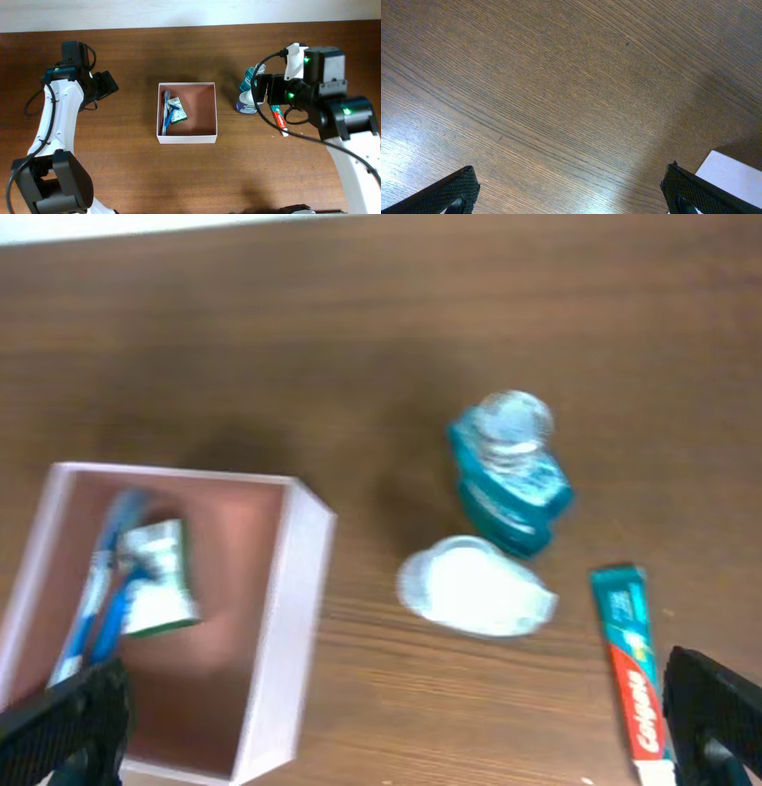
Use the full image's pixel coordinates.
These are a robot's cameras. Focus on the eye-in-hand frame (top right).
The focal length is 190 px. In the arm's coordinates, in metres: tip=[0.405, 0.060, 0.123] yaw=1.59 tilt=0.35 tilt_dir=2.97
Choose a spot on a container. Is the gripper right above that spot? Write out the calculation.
Container: at (733, 174)
Spot straight below the gripper: (563, 123)
Error right in the image: about 0.184 m
Error up in the image: about -0.050 m
Image right, in the arm's axes = (cos(yaw), sin(yaw)) = (cos(1.59), sin(1.59)) = (-0.019, 1.000)
Image up, in the arm's axes = (-sin(yaw), cos(yaw)) = (-1.000, -0.019)
Move = error right * image right + error up * image up = 0.184 * (-0.019, 1.000) + (-0.050) * (-1.000, -0.019) = (0.047, 0.185) m
New position = tip + move = (0.405, 0.060) + (0.047, 0.185) = (0.452, 0.245) m
Distance to move = sqrt(0.047^2 + 0.185^2) = 0.191 m
Lined up (within 0.02 m)? 0.191 >= 0.02, so no
